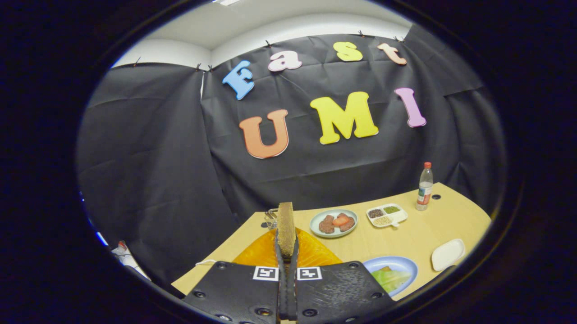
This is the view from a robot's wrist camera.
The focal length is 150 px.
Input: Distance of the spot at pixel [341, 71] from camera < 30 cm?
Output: no
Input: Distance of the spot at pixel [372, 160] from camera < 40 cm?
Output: no
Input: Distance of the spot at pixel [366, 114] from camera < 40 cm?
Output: no
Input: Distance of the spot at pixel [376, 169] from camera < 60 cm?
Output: no
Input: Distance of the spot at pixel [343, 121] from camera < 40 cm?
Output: no
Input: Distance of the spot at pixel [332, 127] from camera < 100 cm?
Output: yes
